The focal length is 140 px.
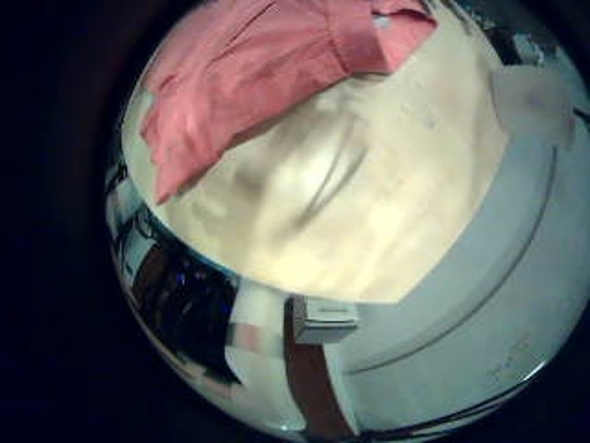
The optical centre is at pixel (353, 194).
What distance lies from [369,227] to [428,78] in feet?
0.748

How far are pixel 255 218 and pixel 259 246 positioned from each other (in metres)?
0.045

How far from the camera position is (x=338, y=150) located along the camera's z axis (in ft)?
0.481

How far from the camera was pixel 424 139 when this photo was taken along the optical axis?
0.167m

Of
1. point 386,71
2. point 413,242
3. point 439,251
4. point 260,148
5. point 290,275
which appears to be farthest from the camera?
point 439,251

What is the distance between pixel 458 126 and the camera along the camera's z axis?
173 mm

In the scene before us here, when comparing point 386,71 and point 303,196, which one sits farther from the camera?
point 303,196

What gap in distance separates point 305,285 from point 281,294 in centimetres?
6.1

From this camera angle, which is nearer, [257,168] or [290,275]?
[257,168]

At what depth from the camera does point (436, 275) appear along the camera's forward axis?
0.607m

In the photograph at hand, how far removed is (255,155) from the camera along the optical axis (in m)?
0.125

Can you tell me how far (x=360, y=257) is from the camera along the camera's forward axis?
21.4 centimetres

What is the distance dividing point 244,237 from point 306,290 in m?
0.149

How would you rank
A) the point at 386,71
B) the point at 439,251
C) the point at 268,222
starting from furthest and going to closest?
the point at 439,251
the point at 268,222
the point at 386,71

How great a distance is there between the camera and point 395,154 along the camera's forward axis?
0.541 ft

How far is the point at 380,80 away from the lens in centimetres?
12.7

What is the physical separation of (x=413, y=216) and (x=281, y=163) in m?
0.203

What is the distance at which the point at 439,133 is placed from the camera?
170mm

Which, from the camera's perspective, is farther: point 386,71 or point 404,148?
point 404,148

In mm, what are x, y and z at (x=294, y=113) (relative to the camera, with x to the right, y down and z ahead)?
(-61, -83, 121)

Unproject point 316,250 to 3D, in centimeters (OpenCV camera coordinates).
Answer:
(-5.4, 7.9, 18.7)

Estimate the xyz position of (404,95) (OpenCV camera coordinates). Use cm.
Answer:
(6.2, -12.2, 13.9)

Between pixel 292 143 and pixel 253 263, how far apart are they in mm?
186
